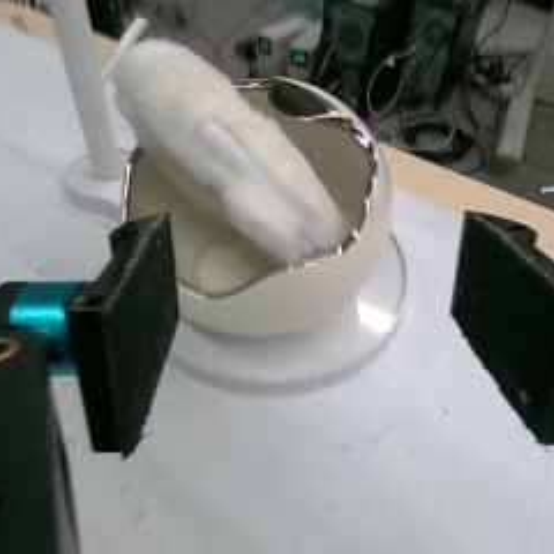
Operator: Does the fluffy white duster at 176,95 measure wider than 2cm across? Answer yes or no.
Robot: yes
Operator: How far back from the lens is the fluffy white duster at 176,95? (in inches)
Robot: I'd say 7.0in.
